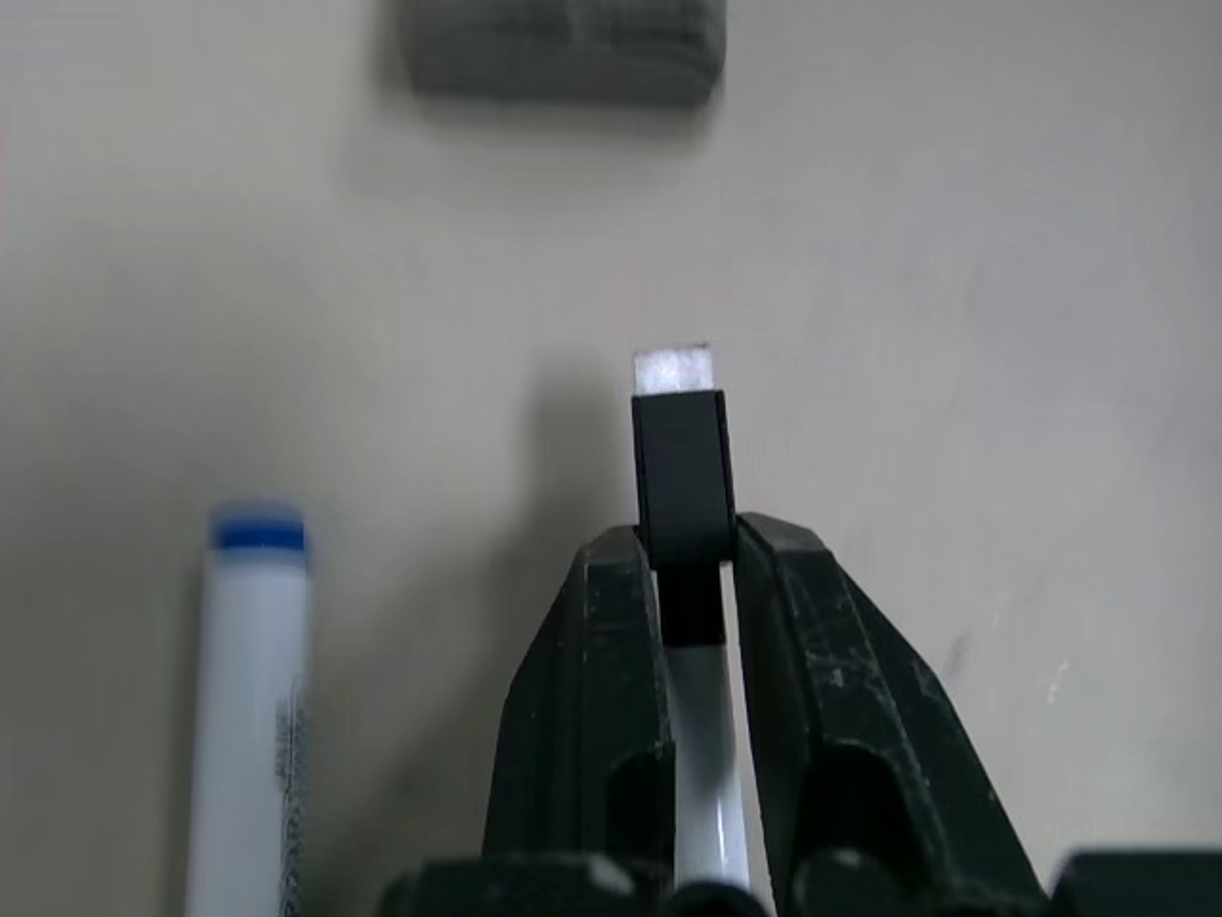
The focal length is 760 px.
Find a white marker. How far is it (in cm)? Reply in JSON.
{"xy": [243, 864], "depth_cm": 9.7}
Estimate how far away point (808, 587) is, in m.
0.077
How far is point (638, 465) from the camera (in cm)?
10.1
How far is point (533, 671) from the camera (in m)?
0.073
